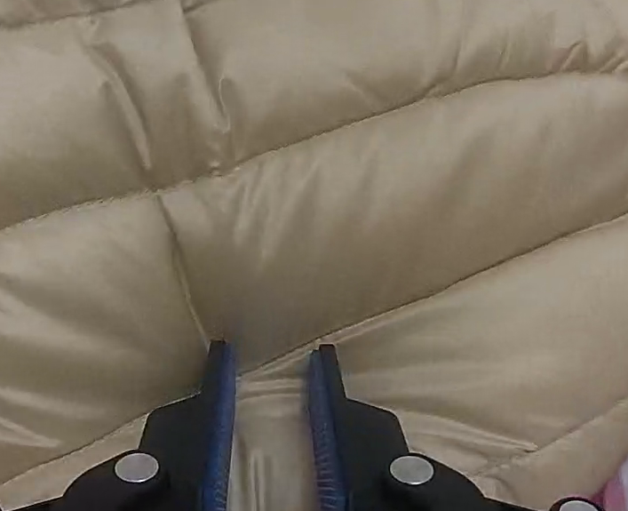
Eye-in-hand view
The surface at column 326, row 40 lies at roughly 0.126 m from the camera.
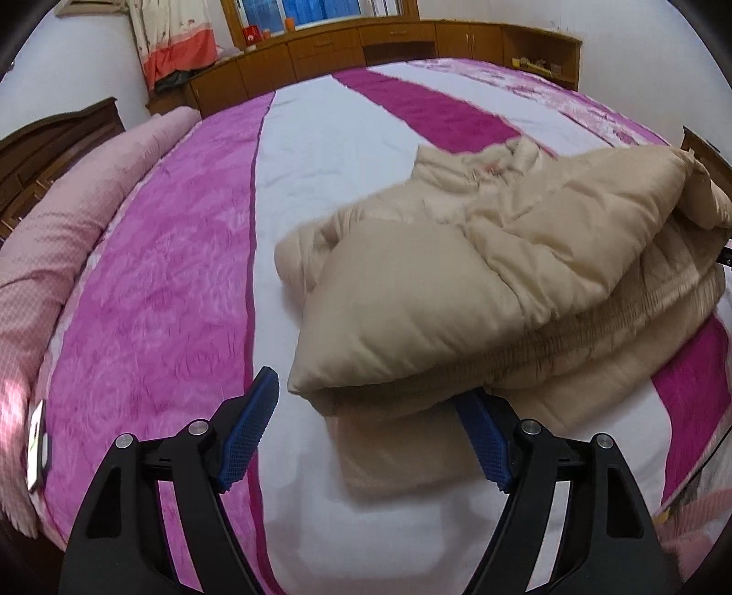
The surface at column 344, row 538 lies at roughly 0.116 m from the camera.
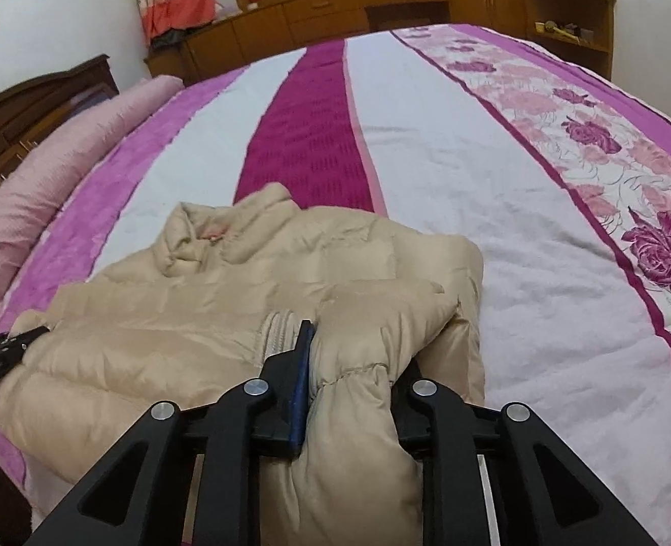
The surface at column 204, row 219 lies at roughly 0.336 m from the camera.
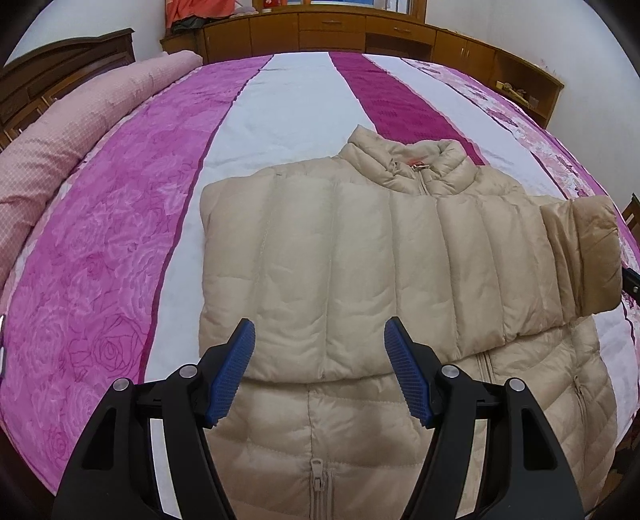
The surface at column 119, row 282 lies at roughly 0.212 m from the camera.
